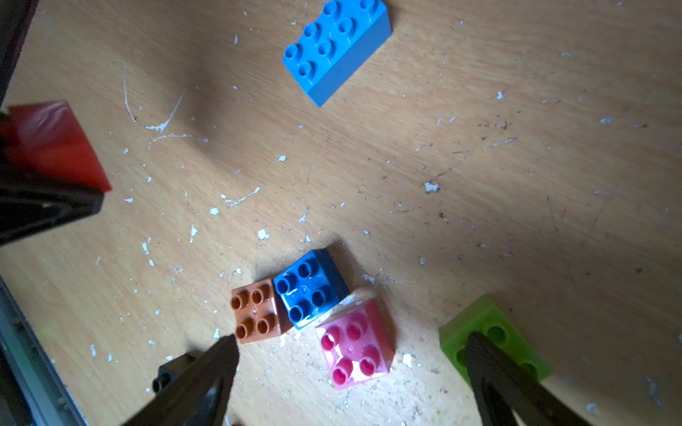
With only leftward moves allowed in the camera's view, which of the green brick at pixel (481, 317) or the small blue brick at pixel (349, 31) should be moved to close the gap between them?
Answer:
the green brick
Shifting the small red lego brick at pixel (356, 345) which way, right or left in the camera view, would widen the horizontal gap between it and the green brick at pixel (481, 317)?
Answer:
left
